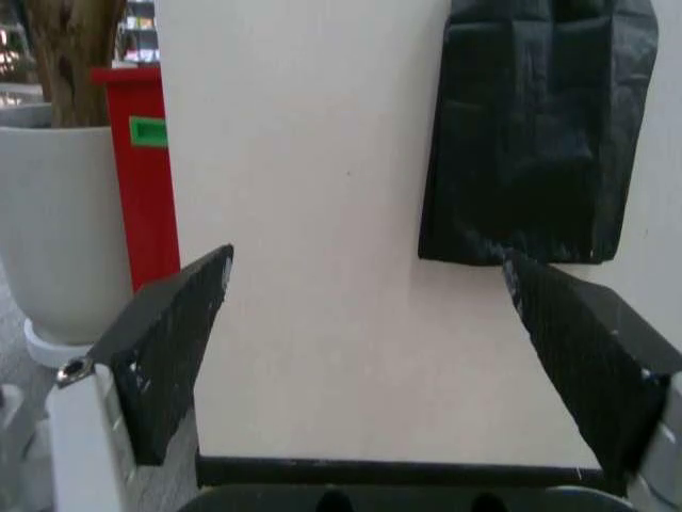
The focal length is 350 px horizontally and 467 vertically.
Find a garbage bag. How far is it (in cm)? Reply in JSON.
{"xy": [546, 79], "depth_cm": 44.3}
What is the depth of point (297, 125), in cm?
50.7
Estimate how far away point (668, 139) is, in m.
0.518
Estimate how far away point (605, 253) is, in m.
0.515
